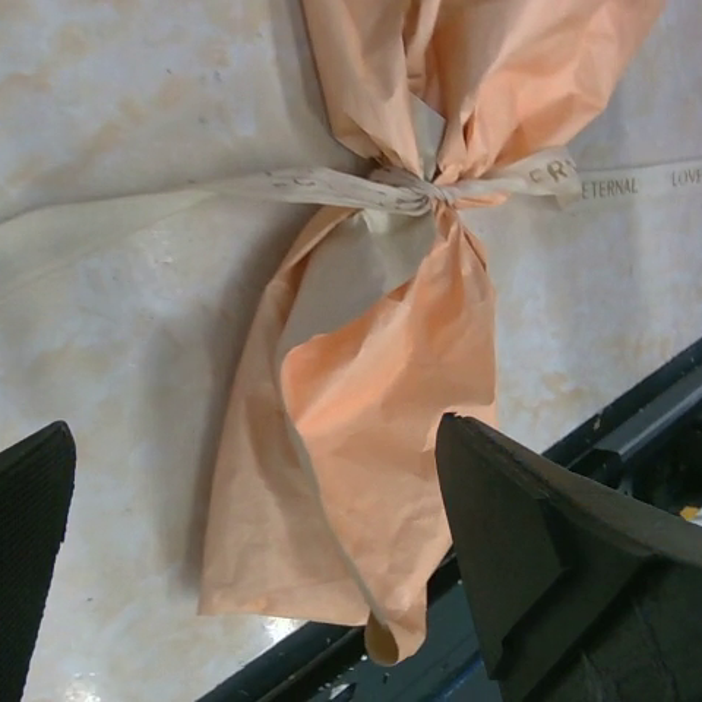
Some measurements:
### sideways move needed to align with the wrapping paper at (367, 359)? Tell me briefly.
From here, 43 mm to the right.

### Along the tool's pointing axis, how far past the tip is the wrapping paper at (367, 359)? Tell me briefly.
84 mm forward.

